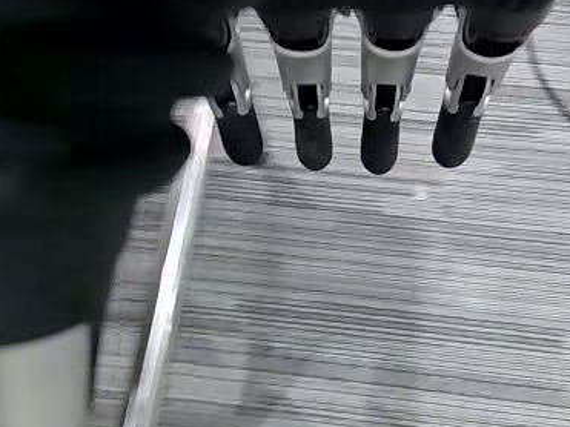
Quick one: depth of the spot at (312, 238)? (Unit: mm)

I'd say 634 mm.

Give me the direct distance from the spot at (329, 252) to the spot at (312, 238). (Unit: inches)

Somewhere around 1.2 in.

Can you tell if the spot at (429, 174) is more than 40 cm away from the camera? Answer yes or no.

yes

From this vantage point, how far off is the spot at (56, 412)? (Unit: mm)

Around 80 mm.

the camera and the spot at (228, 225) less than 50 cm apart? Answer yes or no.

no

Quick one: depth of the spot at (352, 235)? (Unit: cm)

Around 62.9 cm.

